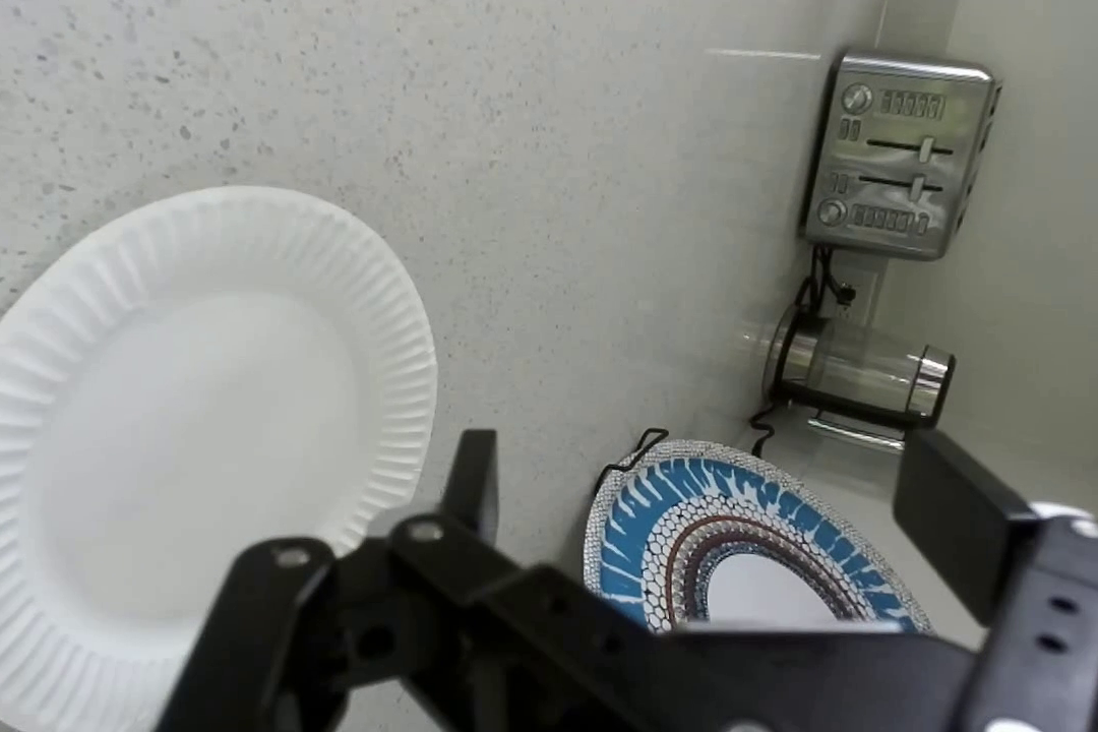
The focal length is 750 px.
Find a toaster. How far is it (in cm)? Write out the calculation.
Location: (904, 164)
Edge pixels: (882, 253), (918, 55)
Apparent span = √((918 − 882)² + (253 − 55)²) = 201 px
Actual span ≈ 24.7 cm
Distance from the camera = focal length × actual span ÷ apparent span = 750 × 24.7 ÷ 201 = 92.2 cm
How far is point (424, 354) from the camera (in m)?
0.375
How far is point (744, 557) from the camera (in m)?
0.717
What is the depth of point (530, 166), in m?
0.436
